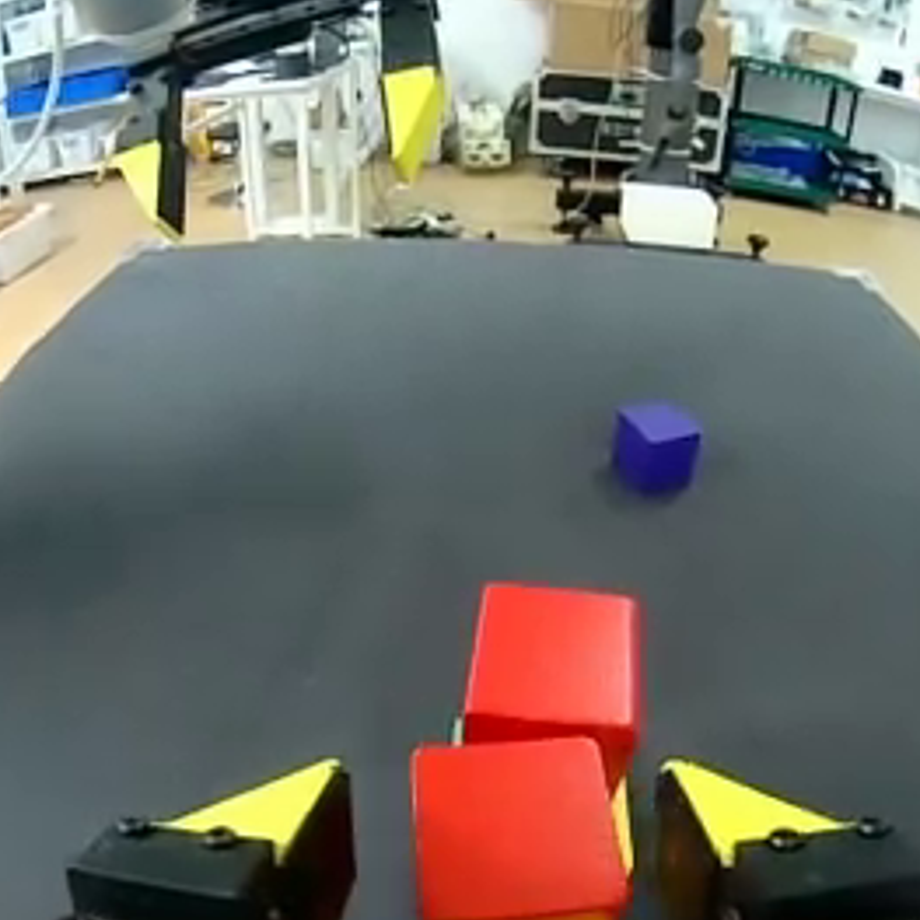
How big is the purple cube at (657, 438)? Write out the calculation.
True size ≈ 4.6 cm
Edge pixels: (657, 404), (657, 498)
Size in pixels = 498 − 404 = 94 px
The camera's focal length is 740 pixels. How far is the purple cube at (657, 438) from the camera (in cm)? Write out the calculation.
Distance from the camera = focal length × true size / size in pixels = 740 × 4.6 / 94 = 36.2 cm
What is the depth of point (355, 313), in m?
0.488
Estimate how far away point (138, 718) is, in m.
0.236
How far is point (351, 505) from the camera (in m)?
0.335
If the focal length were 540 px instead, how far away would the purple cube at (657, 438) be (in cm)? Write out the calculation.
Distance from the camera = focal length × true size / size in pixels = 540 × 4.6 / 94 = 26.4 cm
